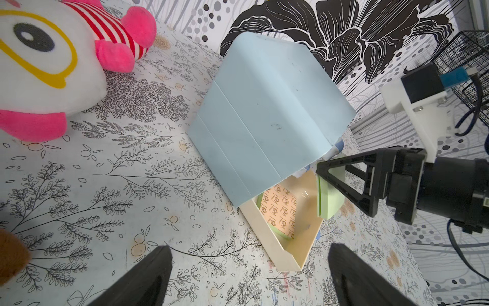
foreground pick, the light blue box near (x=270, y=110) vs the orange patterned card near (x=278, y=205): The light blue box
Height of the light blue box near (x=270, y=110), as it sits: 17 cm
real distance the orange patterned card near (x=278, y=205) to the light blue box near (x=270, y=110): 18 cm
